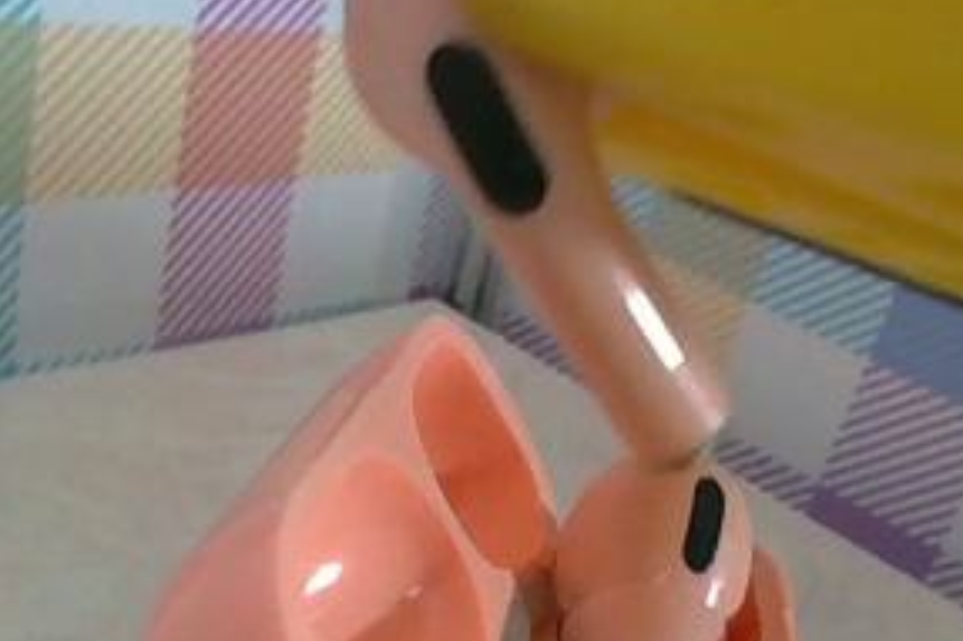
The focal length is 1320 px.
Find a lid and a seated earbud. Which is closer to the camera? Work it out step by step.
Lid: at (333, 535), depth ≈ 7.4 cm
Seated earbud: at (652, 562), depth ≈ 9.4 cm
Compare the depths: 7.4 < 9.4
Closer to the camera: lid
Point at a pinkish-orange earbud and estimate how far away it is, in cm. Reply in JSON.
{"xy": [474, 109], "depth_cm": 5.8}
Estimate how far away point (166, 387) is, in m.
0.678
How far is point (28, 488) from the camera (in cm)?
56.4
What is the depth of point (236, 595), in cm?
6.1
